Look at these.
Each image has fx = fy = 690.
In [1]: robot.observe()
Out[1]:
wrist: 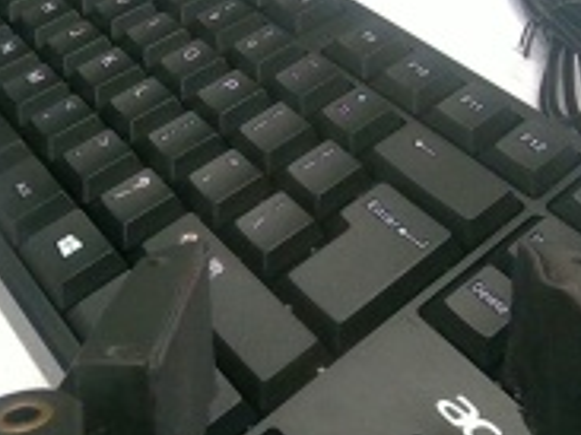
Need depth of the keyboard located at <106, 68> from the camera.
19.4 cm.
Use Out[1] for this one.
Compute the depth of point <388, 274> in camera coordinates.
14.2 cm.
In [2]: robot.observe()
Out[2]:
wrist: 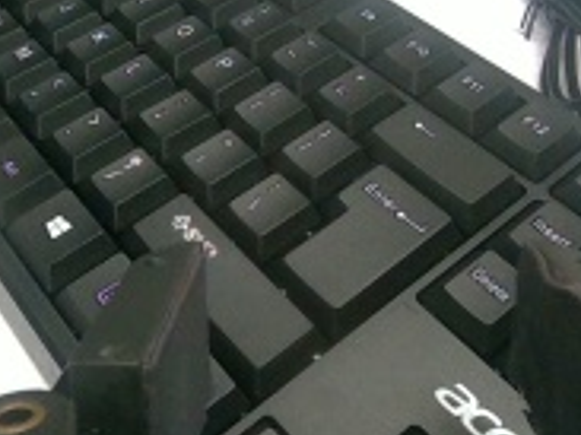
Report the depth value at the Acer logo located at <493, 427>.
11.9 cm.
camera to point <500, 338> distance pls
12.9 cm.
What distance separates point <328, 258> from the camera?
13.9 cm.
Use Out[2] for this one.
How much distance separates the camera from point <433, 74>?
17.4 cm.
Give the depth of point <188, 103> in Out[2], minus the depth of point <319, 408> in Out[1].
4.3 cm.
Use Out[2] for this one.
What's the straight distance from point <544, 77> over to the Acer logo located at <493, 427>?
11.8 cm.
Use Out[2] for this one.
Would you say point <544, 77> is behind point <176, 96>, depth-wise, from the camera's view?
Yes.
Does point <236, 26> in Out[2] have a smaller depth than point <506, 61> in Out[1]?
Yes.
